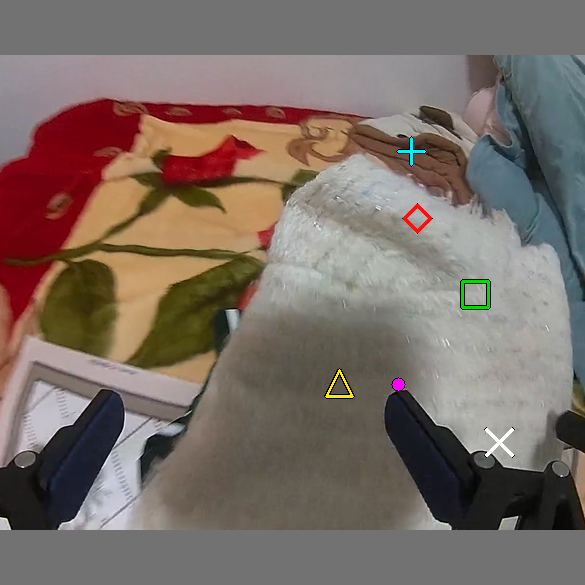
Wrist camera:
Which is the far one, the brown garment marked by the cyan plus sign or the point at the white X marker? the brown garment marked by the cyan plus sign
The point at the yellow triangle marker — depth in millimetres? approx. 141 mm
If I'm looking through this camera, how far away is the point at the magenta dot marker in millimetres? approx. 140 mm
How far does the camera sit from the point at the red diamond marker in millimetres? approx. 140 mm
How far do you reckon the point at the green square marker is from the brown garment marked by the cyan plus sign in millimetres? approx. 519 mm
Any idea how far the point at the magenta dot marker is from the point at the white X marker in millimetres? approx. 76 mm
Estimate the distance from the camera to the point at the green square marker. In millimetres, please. approx. 145 mm
